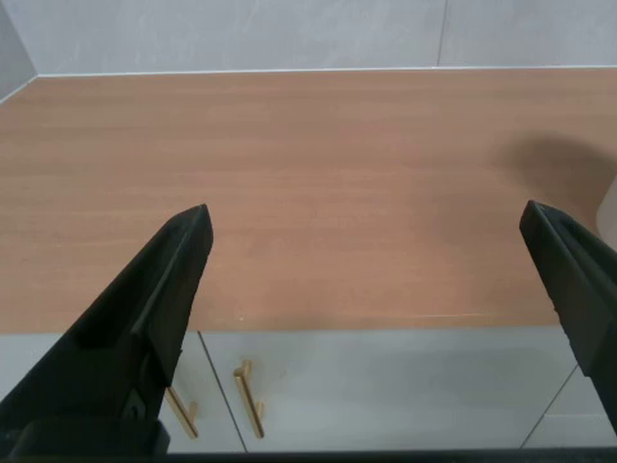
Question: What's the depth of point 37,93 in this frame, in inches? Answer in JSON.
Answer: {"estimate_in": 31.5}

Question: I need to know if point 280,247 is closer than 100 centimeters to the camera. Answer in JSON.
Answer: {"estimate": true}

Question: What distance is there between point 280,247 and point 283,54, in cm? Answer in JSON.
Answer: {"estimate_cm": 51.9}

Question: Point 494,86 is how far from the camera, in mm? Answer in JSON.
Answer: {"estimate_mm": 746}

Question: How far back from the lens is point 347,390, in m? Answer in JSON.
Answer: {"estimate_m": 0.479}

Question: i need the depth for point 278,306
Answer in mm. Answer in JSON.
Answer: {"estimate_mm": 389}

